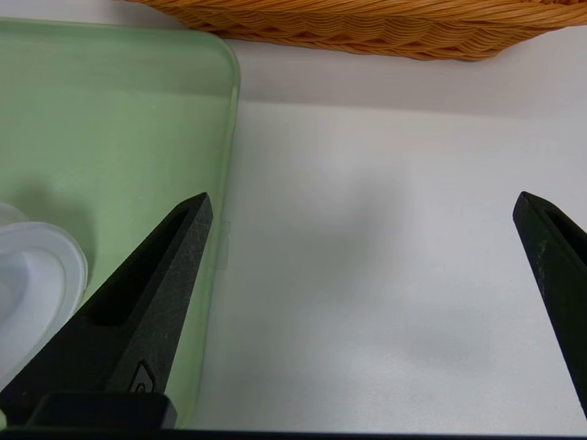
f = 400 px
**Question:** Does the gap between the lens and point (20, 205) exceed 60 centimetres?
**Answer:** No

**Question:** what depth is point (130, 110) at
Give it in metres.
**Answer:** Seen from the camera, point (130, 110) lies at a depth of 0.28 metres.

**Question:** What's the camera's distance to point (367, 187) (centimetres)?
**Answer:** The range from the camera to point (367, 187) is 26 centimetres.

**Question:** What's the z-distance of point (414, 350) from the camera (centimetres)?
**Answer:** Looking through the camera, point (414, 350) is about 23 centimetres away.

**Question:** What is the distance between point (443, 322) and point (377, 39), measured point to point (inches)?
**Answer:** The distance of point (443, 322) from point (377, 39) is about 7 inches.

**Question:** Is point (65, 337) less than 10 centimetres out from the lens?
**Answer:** Yes

